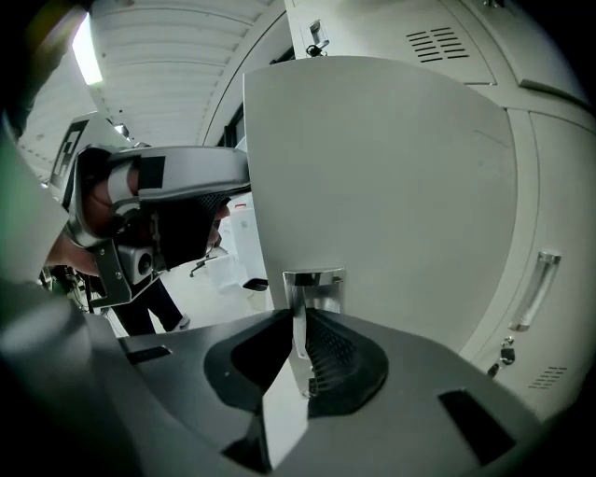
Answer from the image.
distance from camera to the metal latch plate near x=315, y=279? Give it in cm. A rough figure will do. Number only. 10
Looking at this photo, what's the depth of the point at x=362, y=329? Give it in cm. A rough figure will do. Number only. 7
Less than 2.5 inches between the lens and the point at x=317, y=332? no
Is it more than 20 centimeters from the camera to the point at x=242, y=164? no
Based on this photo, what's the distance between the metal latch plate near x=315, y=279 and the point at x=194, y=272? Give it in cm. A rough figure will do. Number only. 250
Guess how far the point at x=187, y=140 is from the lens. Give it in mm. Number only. 2572
